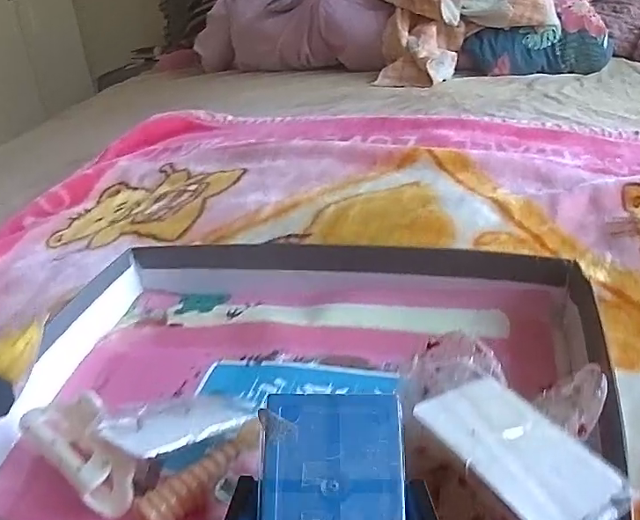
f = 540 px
**Question:** Which has more distance from the camera: point [143, 345] or the blue case at [330, 497]?
**Answer:** point [143, 345]

**Question:** Give me the range from the camera to point [377, 57]. Report lengths in centimeters. A rough figure will do. Spell it out.
**Answer:** one hundred fifteen centimetres

**Question:** What is the distance between the blue case at [330, 497] and point [202, 92], measured point to point, in centimeters? A rough figure will do. Spell it out.
**Answer:** one hundred thirty-one centimetres

